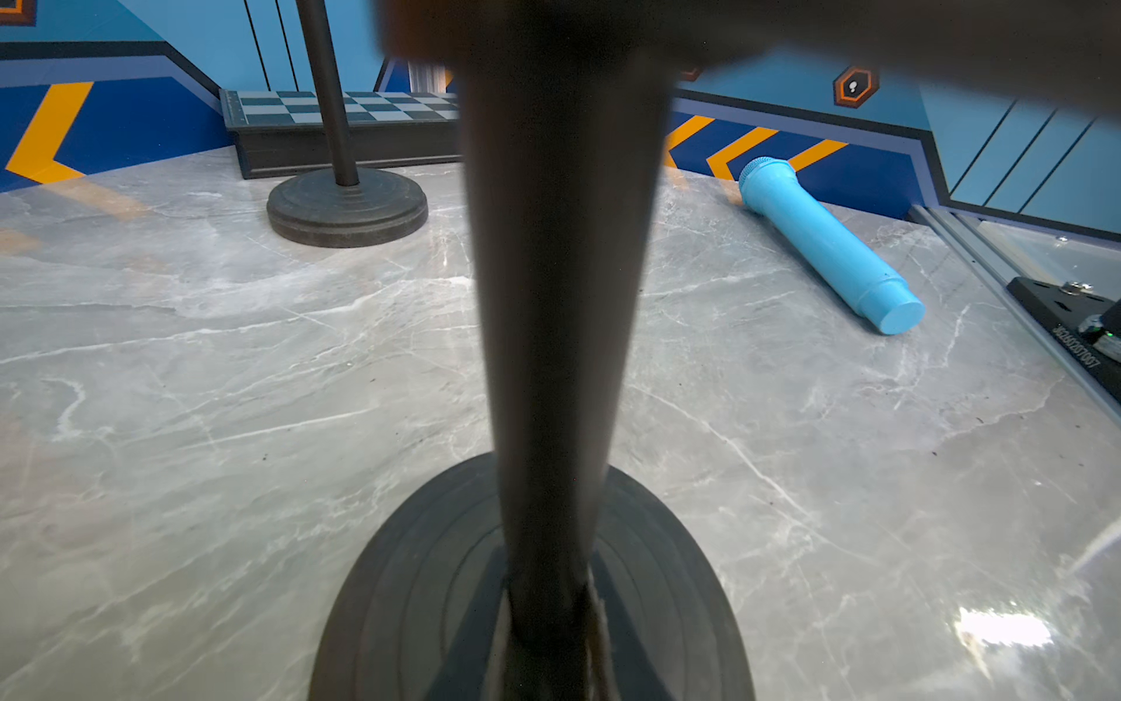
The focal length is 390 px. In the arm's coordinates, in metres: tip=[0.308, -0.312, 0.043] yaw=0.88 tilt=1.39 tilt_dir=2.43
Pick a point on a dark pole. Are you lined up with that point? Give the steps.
Dark pole: at (348, 179)
Where the gripper would land if lowered straight down: (549, 565)
Error right in the picture ≈ -0.149 m
Error up in the picture ≈ 0.259 m
Picture right, in the arm's axes = (cos(yaw), sin(yaw)) = (cos(0.88), sin(0.88)) = (0.637, 0.771)
Picture up, in the arm's axes = (-sin(yaw), cos(yaw)) = (-0.771, 0.637)
Move = error right × picture right + error up × picture up = -0.149 × (0.637, 0.771) + 0.259 × (-0.771, 0.637) = (-0.295, 0.050) m
Target = tip + move = (0.308, -0.312) + (-0.295, 0.050) = (0.013, -0.262) m
Length of the move = √((-0.295)² + 0.050²) = 0.299 m
Lined up (within 0.02 m)? 0.299 ≥ 0.02, so no
